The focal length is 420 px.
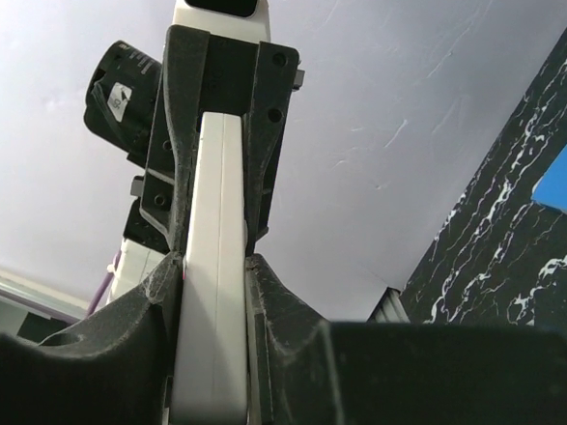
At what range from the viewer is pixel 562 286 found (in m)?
0.488

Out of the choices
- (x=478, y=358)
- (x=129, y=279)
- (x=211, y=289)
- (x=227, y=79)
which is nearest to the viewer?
(x=478, y=358)

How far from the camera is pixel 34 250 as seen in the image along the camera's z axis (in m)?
0.781

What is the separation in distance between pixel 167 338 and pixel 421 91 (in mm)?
693

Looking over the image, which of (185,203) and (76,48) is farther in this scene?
(76,48)

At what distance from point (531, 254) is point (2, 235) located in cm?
88.7

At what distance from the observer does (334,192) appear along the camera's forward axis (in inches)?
29.98

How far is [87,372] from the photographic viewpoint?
4.6 cm

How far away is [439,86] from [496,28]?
113mm

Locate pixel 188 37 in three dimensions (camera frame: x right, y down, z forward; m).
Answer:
(-0.048, -0.089, 0.207)

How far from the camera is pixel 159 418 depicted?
0.299ft

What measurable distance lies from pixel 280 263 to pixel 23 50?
23.14 inches

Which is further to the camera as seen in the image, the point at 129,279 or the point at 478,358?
the point at 129,279

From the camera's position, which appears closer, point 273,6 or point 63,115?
point 273,6

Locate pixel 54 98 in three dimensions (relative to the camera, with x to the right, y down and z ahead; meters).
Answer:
(-0.398, -0.200, 0.686)

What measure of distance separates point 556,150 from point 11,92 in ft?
2.766

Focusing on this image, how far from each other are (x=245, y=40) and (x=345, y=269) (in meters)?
0.634

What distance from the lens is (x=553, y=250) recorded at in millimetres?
518

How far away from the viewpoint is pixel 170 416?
0.311 ft

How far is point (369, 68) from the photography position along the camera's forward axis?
69.2 cm

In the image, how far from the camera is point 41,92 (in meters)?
0.682

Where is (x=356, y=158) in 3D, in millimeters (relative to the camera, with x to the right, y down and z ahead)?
(124, -92, 741)

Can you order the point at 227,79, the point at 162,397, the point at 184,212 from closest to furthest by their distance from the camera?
the point at 162,397 < the point at 184,212 < the point at 227,79
